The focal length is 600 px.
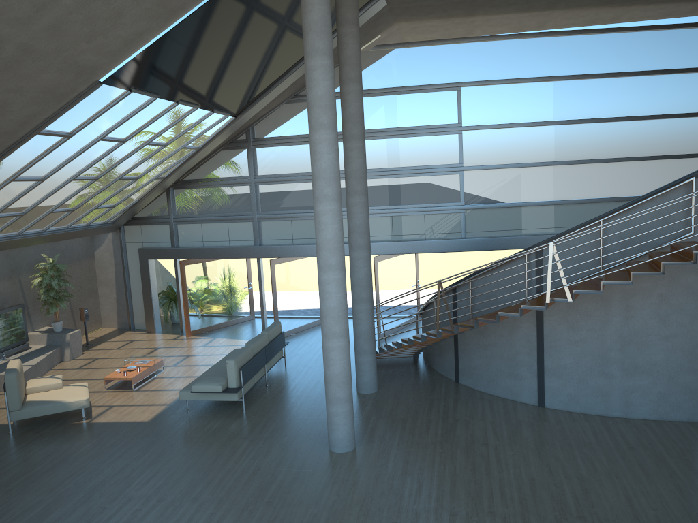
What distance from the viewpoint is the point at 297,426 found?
934 centimetres

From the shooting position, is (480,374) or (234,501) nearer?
(234,501)

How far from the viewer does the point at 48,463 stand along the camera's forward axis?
854 cm

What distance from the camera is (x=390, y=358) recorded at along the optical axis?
41.4 ft

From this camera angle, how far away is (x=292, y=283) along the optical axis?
49.4 ft

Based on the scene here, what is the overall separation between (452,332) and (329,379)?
206 cm

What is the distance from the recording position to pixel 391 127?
545 inches

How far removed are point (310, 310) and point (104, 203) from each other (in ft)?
18.3

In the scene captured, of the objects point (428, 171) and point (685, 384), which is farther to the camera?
point (428, 171)

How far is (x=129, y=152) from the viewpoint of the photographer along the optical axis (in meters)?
11.4

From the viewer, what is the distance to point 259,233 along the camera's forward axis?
14.9 m

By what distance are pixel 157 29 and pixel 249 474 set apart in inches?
233

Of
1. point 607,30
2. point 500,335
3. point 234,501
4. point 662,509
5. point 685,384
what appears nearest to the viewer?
point 662,509

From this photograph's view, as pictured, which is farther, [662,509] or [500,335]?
[500,335]

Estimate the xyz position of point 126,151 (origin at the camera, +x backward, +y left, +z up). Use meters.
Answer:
(-11.29, 4.16, 2.06)

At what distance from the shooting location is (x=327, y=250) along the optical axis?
7.98m

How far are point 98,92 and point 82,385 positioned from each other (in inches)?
204

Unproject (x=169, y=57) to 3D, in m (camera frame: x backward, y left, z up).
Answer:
(-8.66, 2.57, 2.93)

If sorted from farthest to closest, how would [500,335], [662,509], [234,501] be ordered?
[500,335]
[234,501]
[662,509]

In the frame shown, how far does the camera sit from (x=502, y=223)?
13876 millimetres

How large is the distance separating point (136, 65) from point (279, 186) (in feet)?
21.2

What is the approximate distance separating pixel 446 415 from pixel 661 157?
830 centimetres

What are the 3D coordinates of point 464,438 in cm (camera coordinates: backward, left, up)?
(-857, -164, -252)
